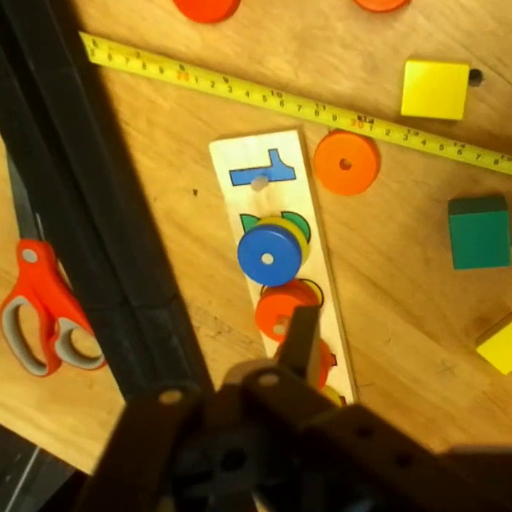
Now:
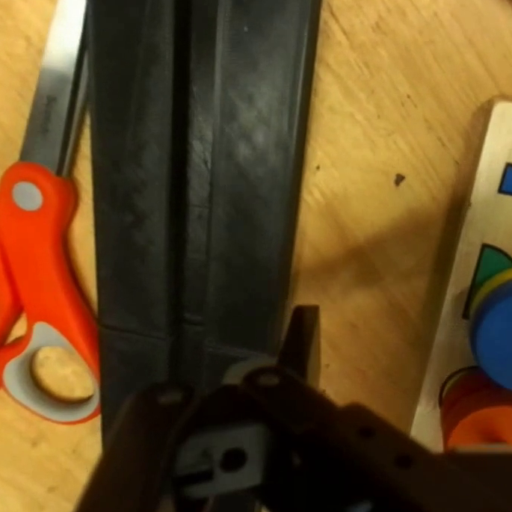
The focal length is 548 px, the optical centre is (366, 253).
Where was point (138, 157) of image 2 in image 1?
[63, 222]
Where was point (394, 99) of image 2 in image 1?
[172, 153]
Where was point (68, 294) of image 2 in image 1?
[68, 299]
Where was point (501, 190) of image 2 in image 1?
[233, 184]
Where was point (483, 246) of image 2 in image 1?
[240, 215]
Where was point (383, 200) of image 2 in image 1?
[192, 205]
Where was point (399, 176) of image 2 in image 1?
[194, 190]
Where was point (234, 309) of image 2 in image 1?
[138, 283]
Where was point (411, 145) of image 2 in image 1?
[192, 173]
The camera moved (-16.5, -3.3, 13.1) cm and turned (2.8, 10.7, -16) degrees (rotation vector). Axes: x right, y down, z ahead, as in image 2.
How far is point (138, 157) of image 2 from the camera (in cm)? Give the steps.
Same point in image 1: (63, 222)
Lens distortion: small
With the camera's turn undone = (63, 222) rotated by (-2.8, -10.7, 16) degrees = (-64, 138)
Shift in x = -64 − 138 = -202 px
Pixels from centre = -64 − 366 = -430 px
Depth = (focal length × move right − pixels from centre × move ahead) / shift = (548 × (-16.5) − (-430) × 13.1) / (-202) = (-9042 − (-5633)) / (-202) = -3409 / (-202) = 16.9 cm
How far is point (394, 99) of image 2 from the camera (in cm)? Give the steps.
Same point in image 1: (172, 153)
Lens distortion: small
With the camera's turn undone = (172, 153) rotated by (-2.8, -10.7, 16) degrees = (87, 105)
Shift in x = 87 − 394 = -307 px
Pixels from centre = 87 − 366 = -279 px
Depth = (focal length × move right − pixels from centre × move ahead) / shift = (548 × (-16.5) − (-279) × 13.1) / (-307) = (-9042 − (-3654.9)) / (-307) = -5387.1 / (-307) = 17.5 cm
